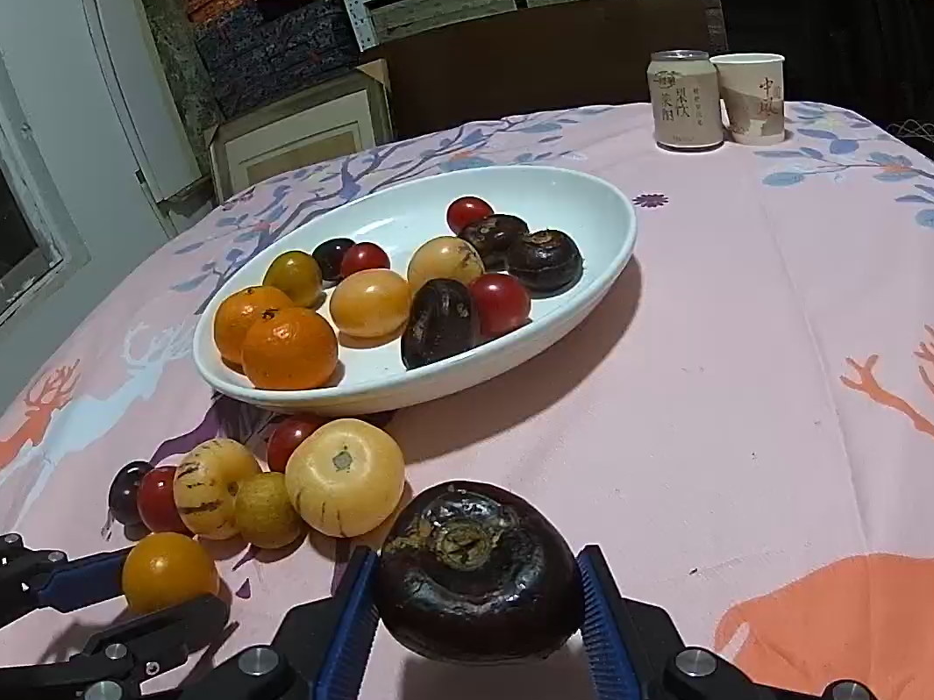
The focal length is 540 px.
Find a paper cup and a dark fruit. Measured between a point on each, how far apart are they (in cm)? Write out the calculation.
Paper cup: pixel (751, 76), depth ≈ 35.6 cm
Dark fruit: pixel (478, 579), depth ≈ 10.7 cm
Gap in the image plane ≈ 41.0 cm
Depth gap = 35.6 - 10.7 = 24.9 cm
Distance = √(gap in the image plane² + depth gap²) = √(41.0² + 24.9²) = 48.0 cm
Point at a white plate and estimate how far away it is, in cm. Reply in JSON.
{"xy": [575, 203], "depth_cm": 31.4}
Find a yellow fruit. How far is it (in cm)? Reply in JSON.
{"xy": [264, 516], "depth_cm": 18.6}
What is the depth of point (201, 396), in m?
0.299
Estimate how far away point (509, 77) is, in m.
1.149
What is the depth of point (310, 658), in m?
0.081
